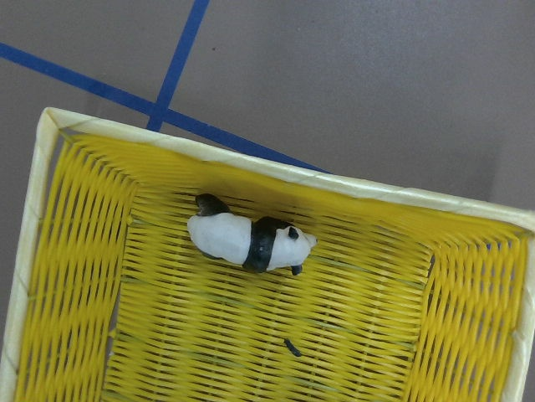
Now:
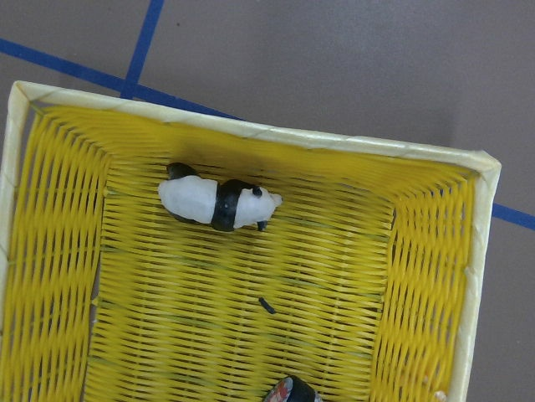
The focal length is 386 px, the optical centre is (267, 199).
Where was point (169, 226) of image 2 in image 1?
[194, 259]
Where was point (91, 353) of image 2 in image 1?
[105, 386]
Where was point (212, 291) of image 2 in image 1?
[235, 328]
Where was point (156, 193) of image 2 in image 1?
[183, 224]
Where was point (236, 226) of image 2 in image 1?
[269, 269]
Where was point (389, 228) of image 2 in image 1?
[425, 275]
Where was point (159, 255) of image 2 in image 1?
[182, 288]
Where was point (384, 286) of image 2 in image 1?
[417, 334]
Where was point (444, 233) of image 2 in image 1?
[490, 290]
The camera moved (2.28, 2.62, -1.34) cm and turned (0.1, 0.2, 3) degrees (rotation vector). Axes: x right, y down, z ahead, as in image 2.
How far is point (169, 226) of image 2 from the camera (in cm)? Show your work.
In image 1: (194, 259)
Lens distortion: small
Without the rotation = (194, 259) rotated by (-0.1, -0.2, -3) degrees = (196, 264)
Shift in y = 264 - 226 = 38 px
Pixels from centre = 264 - 199 = 65 px
Depth = (focal length * move down - pixels from centre * move ahead) / shift = (386 * 2.62 - 65 * (-1.34)) / 38 = (1011.32 - (-87.1)) / 38 = 1098.42 / 38 = 28.9 cm
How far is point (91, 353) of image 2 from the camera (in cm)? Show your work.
In image 1: (105, 386)
Lens distortion: small
Without the rotation = (105, 386) rotated by (-0.1, -0.2, -3) degrees = (113, 395)
Shift in y = 395 - 353 = 42 px
Pixels from centre = 395 - 199 = 196 px
Depth = (focal length * move down - pixels from centre * move ahead) / shift = (386 * 2.62 - 196 * (-1.34)) / 42 = (1011.32 - (-262.64)) / 42 = 1273.96 / 42 = 30.3 cm
